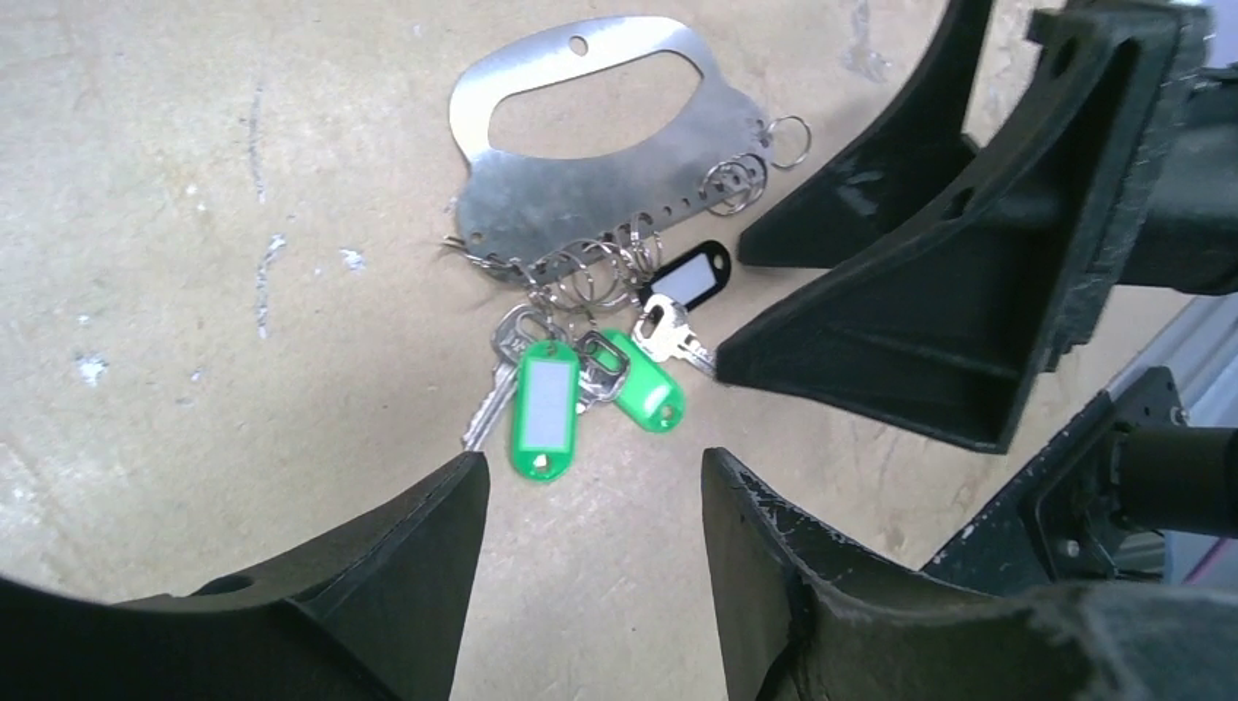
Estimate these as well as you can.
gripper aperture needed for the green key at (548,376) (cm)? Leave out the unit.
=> 2.1
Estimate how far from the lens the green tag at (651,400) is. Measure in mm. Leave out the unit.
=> 236
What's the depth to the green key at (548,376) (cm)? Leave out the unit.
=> 21.5
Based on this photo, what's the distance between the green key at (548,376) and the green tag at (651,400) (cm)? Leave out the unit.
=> 4.3
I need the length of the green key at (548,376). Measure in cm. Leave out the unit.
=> 4.8
